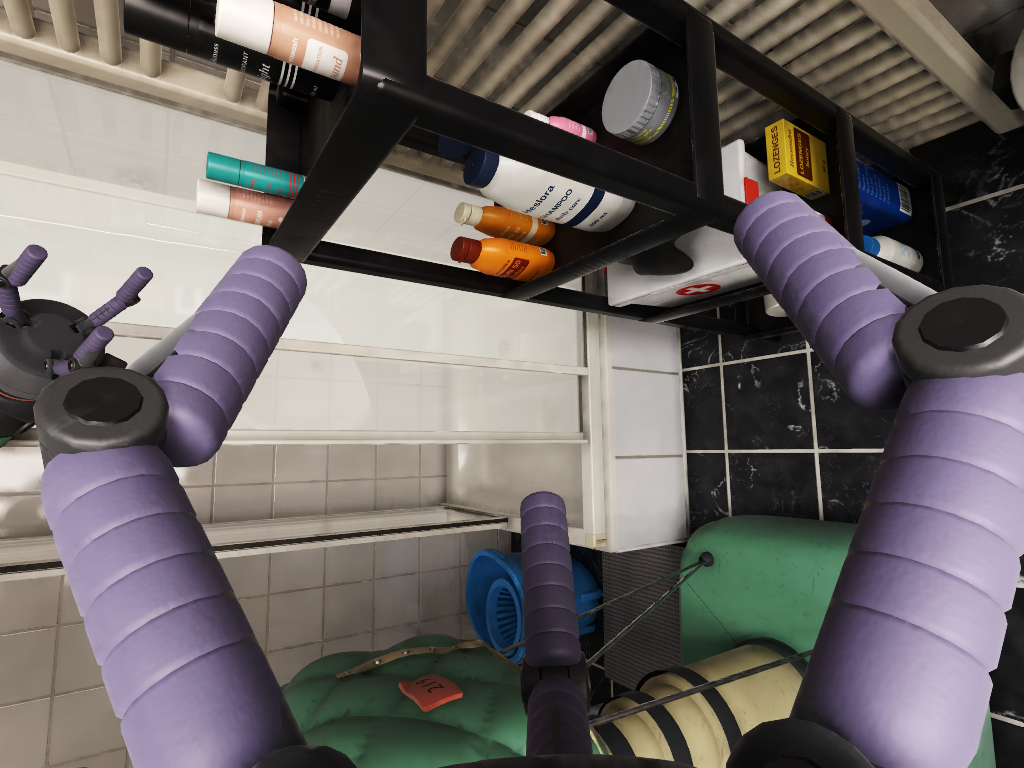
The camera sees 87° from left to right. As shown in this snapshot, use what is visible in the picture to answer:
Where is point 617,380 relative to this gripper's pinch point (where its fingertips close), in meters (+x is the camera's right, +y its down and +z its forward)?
(0.234, -0.001, 1.085)

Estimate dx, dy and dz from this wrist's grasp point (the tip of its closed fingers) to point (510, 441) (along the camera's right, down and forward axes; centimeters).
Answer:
(-0.6, 12.0, 93.1)

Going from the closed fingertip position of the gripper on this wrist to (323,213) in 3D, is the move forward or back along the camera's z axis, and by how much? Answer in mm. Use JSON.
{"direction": "forward", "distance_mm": 355}

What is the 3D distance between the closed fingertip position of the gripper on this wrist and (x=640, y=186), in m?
0.372

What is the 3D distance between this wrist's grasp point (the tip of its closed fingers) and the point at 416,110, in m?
0.279

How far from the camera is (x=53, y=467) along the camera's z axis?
0.065m

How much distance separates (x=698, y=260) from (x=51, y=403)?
72.7cm

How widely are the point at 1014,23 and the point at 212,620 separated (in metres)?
1.069

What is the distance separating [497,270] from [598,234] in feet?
0.442

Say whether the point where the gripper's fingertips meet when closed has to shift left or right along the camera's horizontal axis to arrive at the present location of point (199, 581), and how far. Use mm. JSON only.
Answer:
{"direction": "left", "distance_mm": 39}

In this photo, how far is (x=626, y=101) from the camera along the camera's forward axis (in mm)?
563

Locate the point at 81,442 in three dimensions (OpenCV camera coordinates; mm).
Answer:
(-51, 7, 64)

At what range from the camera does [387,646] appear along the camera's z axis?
5.382 ft

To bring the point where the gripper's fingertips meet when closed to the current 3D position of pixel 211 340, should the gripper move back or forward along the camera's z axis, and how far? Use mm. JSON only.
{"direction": "back", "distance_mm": 46}

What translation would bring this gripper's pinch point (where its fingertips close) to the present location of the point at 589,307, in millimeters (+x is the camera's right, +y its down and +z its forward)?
(116, -111, 705)

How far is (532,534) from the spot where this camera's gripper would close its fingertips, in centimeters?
5.5

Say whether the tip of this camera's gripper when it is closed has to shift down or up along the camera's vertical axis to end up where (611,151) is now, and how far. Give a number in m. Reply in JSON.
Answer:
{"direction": "up", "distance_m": 0.178}

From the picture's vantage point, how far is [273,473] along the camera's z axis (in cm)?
151.8

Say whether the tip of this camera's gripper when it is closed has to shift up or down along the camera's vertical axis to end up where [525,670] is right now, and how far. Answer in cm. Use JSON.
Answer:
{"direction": "down", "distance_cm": 7.7}

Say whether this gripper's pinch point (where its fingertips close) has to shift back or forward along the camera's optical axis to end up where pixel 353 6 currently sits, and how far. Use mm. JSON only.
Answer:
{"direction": "forward", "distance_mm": 242}
